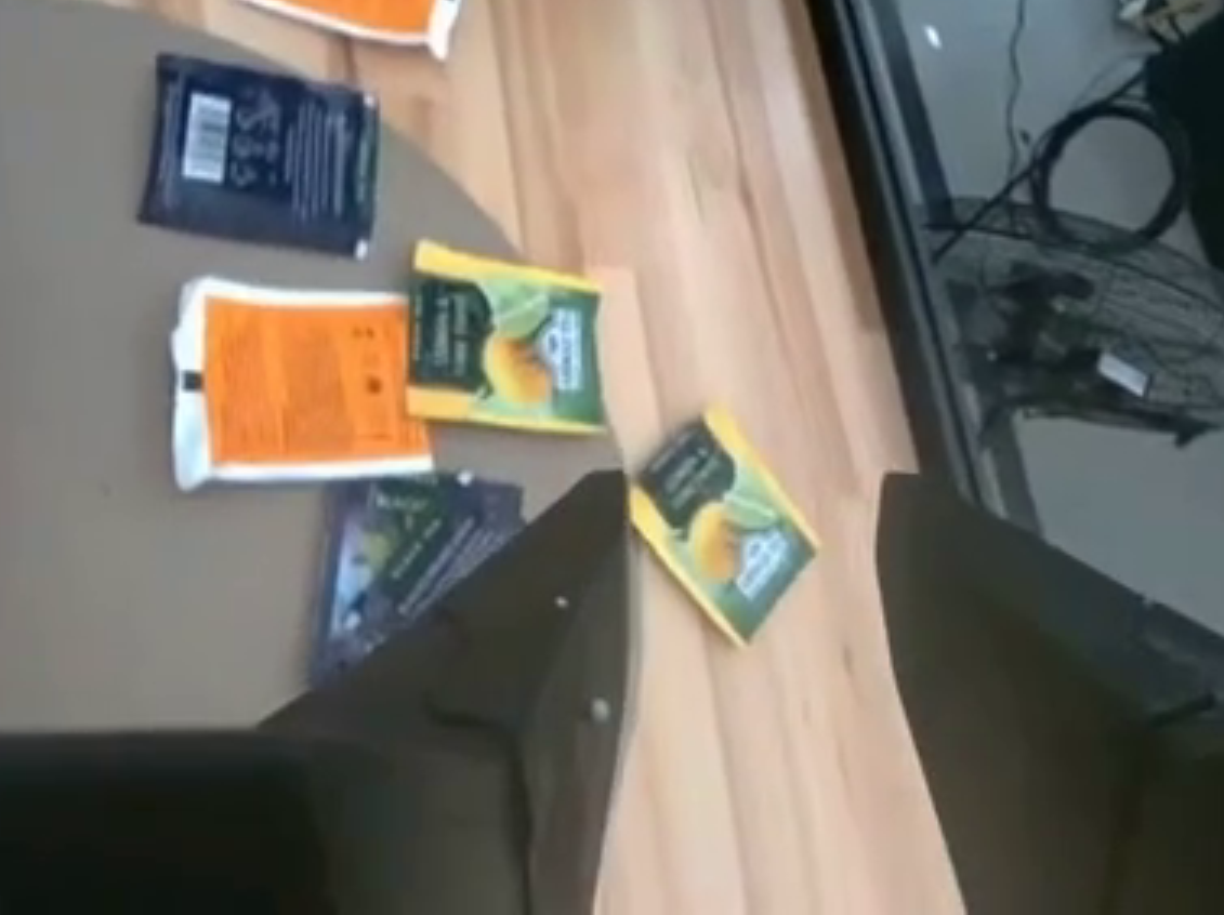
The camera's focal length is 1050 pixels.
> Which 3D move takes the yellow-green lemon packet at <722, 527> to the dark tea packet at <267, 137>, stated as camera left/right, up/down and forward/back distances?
160 mm left, then 143 mm up, then 44 mm back
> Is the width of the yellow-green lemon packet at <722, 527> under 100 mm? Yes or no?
yes
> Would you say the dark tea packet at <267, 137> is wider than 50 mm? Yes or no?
yes
